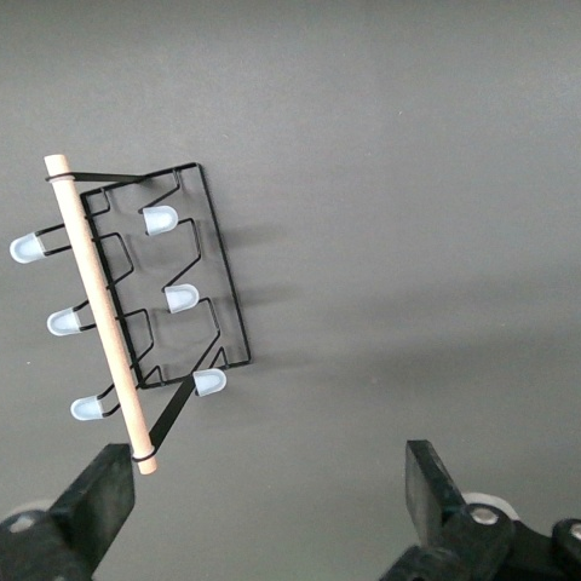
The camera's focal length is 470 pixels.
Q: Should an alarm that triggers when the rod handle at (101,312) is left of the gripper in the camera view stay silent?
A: no
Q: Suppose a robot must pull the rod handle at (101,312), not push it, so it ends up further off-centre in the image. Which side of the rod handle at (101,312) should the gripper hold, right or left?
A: left
